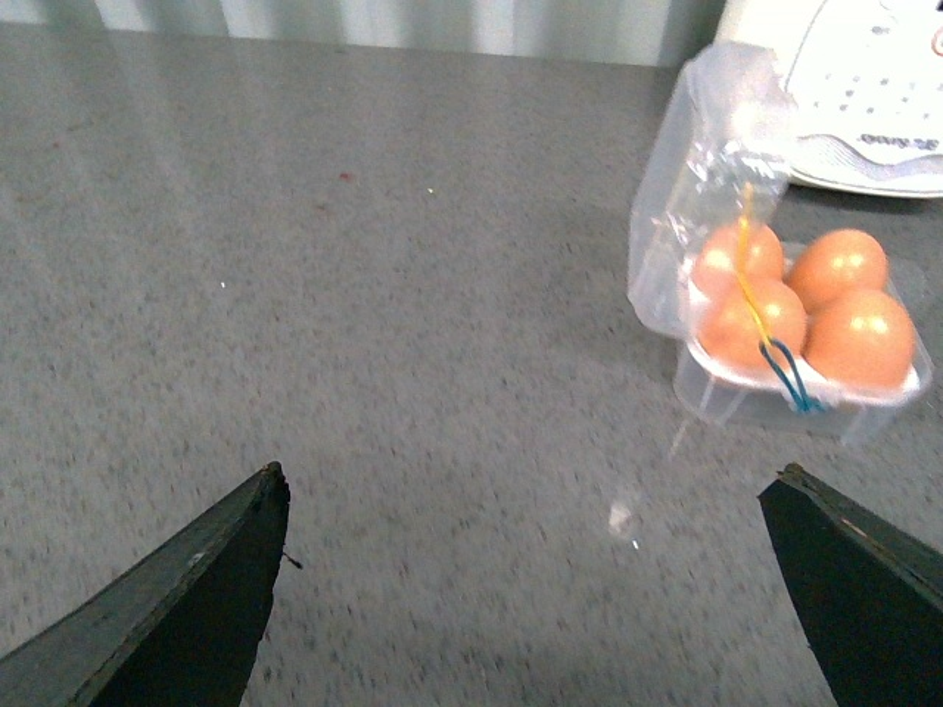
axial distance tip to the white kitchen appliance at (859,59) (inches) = 12
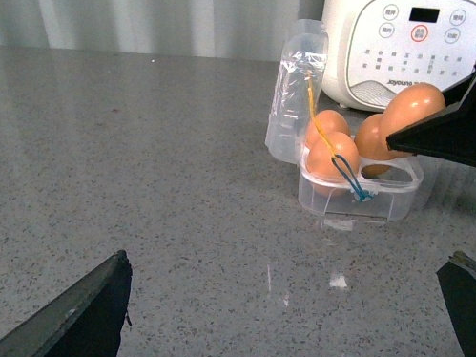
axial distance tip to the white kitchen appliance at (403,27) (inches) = 15
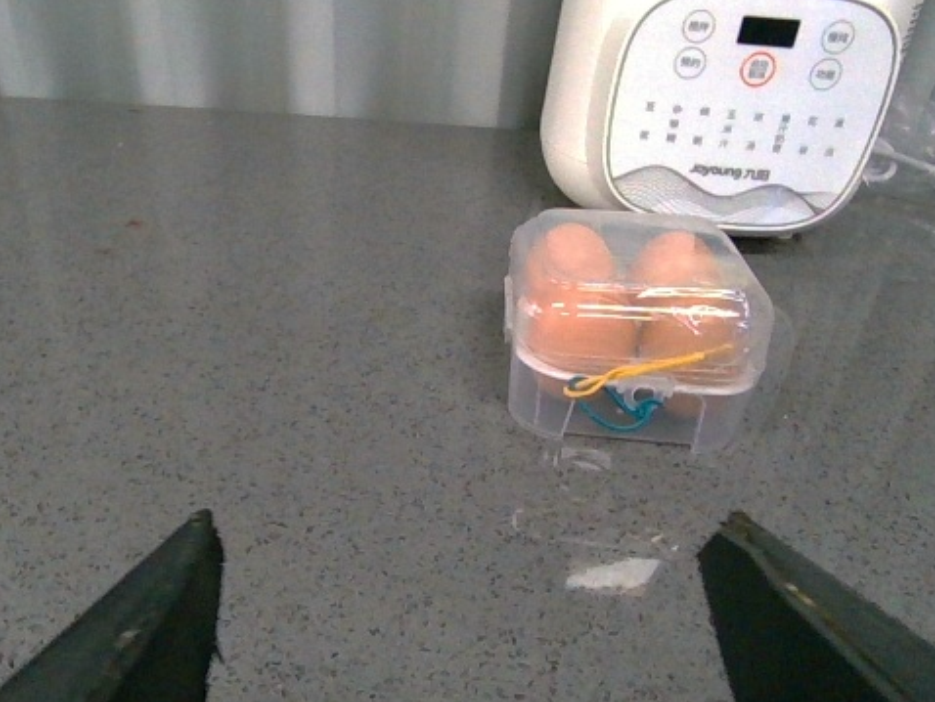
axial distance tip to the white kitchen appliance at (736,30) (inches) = 15
